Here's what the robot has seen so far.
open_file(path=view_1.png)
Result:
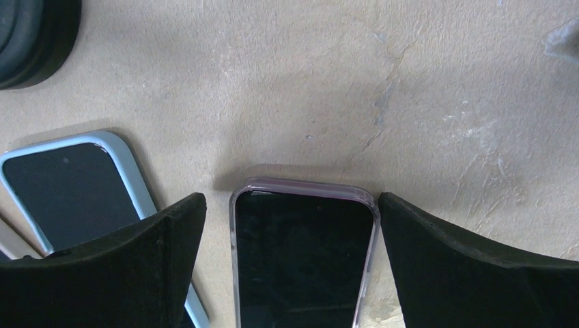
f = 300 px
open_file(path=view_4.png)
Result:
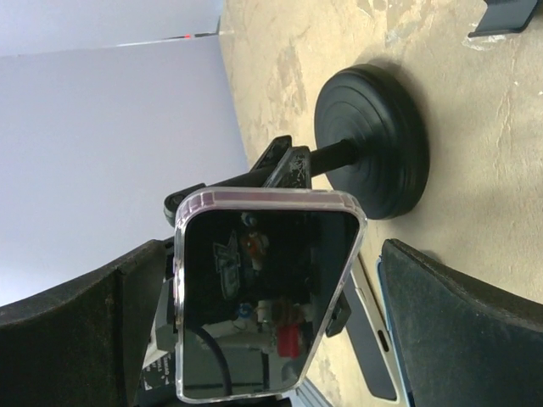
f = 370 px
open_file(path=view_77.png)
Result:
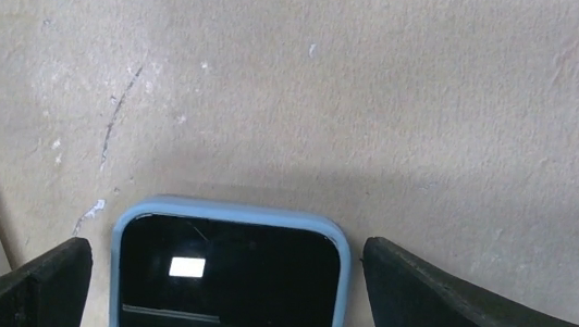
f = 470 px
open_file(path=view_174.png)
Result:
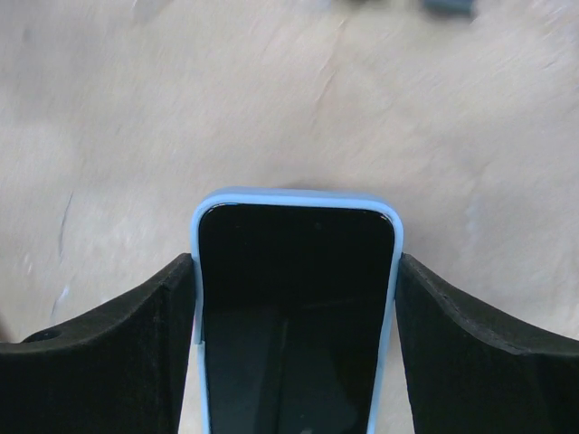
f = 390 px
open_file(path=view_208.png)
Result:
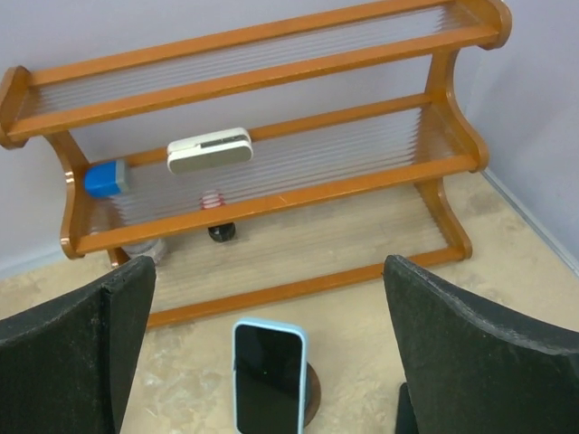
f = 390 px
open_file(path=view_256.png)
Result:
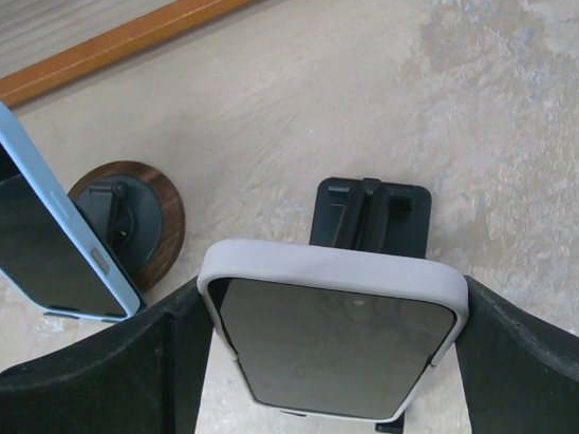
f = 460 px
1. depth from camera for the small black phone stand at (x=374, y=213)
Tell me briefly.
It's about 245 mm away.
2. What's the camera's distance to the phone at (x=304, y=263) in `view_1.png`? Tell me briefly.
Around 162 mm.
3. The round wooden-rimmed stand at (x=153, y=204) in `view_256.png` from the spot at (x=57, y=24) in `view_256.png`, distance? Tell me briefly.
Close to 163 mm.
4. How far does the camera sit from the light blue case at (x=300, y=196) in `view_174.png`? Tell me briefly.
About 136 mm.
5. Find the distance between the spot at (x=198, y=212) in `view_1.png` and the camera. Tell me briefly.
About 136 mm from the camera.
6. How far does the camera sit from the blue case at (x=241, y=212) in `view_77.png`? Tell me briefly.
About 143 mm.
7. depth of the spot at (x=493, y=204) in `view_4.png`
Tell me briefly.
Roughly 184 mm.
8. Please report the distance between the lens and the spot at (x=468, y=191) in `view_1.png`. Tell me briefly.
It's 145 mm away.
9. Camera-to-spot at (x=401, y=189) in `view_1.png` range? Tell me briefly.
Somewhere near 149 mm.
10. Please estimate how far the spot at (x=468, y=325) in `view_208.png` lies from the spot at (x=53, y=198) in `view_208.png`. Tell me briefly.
roughly 599 mm
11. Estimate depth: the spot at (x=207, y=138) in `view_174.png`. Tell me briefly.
Around 194 mm.
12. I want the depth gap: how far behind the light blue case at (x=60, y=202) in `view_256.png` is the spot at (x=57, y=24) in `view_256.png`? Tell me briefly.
About 135 mm further away.
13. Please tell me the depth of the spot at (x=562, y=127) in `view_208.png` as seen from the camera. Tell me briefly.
546 mm.
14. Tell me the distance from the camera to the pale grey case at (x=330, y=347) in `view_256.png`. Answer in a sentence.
The pale grey case at (x=330, y=347) in `view_256.png` sits about 149 mm away.
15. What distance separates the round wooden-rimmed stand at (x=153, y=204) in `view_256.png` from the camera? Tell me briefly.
311 mm, roughly.
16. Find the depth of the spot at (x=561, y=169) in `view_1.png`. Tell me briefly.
135 mm, roughly.
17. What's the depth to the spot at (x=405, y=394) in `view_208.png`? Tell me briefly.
About 450 mm.
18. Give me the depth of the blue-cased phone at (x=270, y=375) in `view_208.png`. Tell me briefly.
Around 393 mm.
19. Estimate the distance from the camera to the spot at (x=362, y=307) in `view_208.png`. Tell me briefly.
I'd estimate 529 mm.
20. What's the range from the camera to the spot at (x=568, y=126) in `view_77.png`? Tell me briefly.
It's roughly 150 mm from the lens.
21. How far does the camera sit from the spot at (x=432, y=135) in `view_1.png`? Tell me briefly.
Estimated at 135 mm.
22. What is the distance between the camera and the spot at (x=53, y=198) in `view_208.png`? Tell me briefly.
Estimated at 548 mm.
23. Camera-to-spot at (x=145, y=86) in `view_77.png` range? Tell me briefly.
Close to 147 mm.
